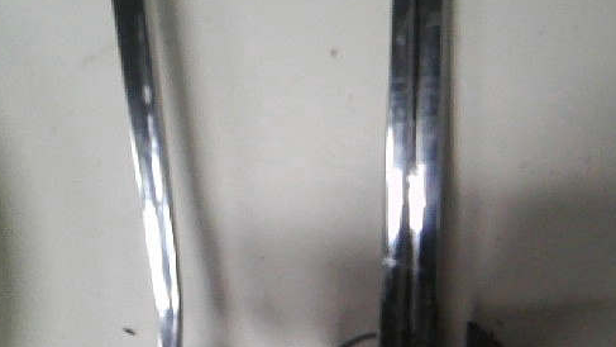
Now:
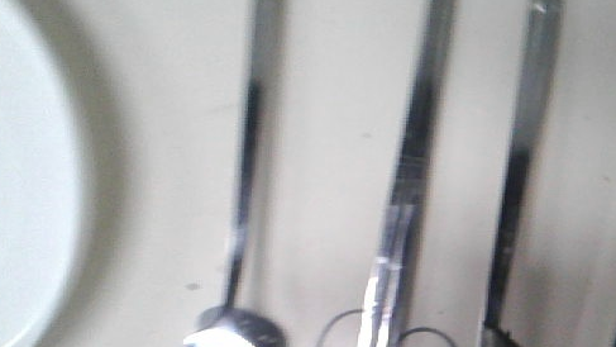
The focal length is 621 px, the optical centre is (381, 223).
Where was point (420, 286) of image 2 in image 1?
[463, 288]
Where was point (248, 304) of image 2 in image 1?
[204, 344]
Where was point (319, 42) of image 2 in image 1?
out of view
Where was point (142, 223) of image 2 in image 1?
[28, 247]
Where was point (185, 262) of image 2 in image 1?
[103, 295]
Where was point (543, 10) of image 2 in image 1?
out of view
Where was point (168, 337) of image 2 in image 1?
out of view
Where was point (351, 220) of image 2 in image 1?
[333, 199]
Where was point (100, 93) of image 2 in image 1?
out of view
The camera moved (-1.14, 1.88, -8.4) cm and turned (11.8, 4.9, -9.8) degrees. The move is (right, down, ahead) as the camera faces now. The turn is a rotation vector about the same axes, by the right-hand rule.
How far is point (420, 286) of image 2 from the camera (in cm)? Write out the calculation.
Match in image 1: (463, 288)
Lens distortion: small
With the camera's turn undone = (463, 288) rotated by (-11.8, -4.9, 9.8) degrees = (388, 430)
Parallax in y = 430 - 286 = 144 px
Pixels from centre = 430 - 223 = 207 px
Depth = (focal length * move down - pixels from centre * move ahead) / parallax = (621 * 1.88 - 207 * (-8.4)) / 144 = (1167.48 - (-1738.8)) / 144 = 2906.28 / 144 = 20.2 cm
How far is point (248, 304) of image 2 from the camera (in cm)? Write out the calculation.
Match in image 1: (204, 344)
Lens distortion: small
With the camera's turn undone = (204, 344) rotated by (-11.8, -4.9, 9.8) degrees = (101, 449)
Parallax in x = 101 - 248 = -147 px
Pixels from centre = 101 - 381 = -280 px
Depth = (focal length * move right - pixels from centre * move ahead) / parallax = (621 * (-1.14) - (-280) * (-8.4)) / (-147) = (-707.94 - 2352) / (-147) = -3059.94 / (-147) = 20.8 cm
